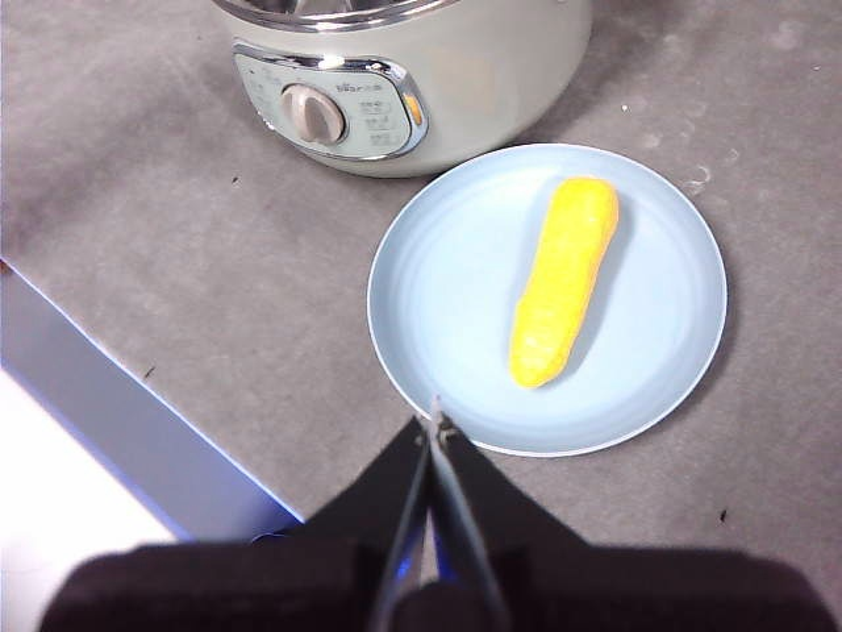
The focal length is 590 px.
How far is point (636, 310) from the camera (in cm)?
33.9
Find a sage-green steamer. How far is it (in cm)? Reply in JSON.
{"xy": [487, 79], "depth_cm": 33.7}
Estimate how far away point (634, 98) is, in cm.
41.2
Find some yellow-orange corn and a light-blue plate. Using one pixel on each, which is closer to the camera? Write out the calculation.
Yellow-orange corn: at (565, 282), depth ≈ 32.8 cm
Light-blue plate: at (422, 290), depth ≈ 37.0 cm
Compare the depths: 32.8 < 37.0
Answer: yellow-orange corn
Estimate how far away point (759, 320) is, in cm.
32.8
